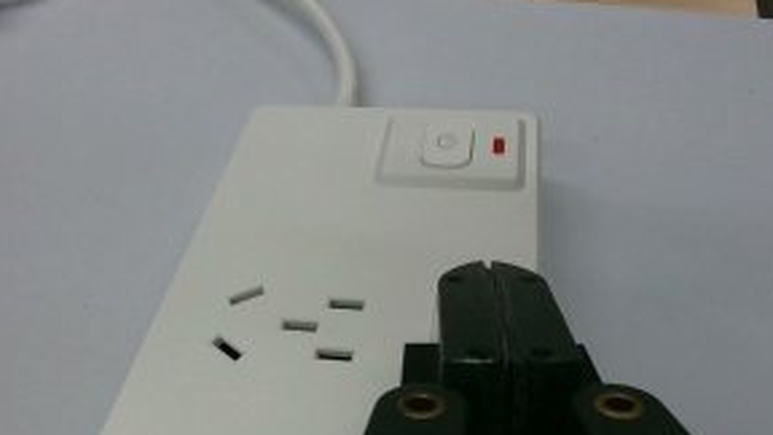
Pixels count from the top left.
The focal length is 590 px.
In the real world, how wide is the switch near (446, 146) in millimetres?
13
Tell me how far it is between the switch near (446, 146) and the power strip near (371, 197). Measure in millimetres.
25
